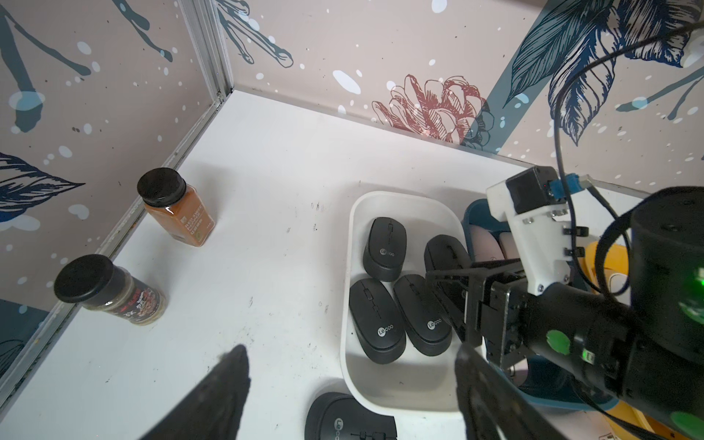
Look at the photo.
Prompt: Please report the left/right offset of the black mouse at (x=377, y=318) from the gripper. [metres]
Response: Right 0.034 metres

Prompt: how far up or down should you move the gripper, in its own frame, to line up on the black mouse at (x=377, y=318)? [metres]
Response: Down 0.156 metres

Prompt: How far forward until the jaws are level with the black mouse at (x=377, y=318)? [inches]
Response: Around 6.1 inches

